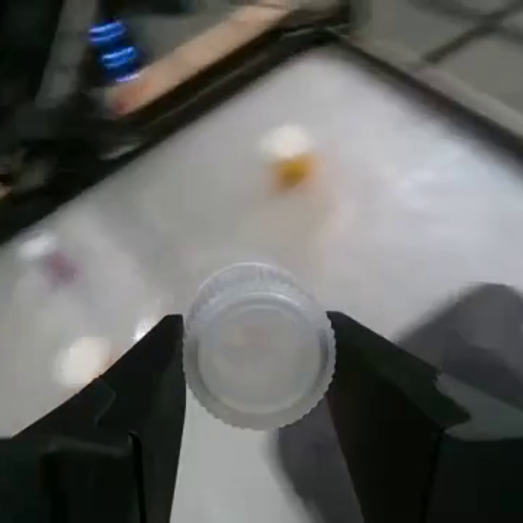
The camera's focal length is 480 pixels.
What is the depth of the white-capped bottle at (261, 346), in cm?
9.2
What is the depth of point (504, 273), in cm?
38.4
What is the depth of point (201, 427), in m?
0.40
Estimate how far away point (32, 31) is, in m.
0.27
